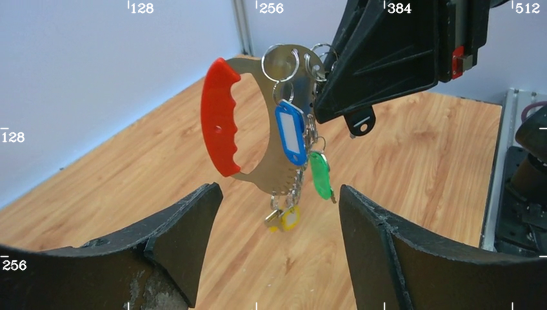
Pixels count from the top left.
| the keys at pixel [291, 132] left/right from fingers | right 1 centimeter |
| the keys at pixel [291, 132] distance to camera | 19 centimeters |
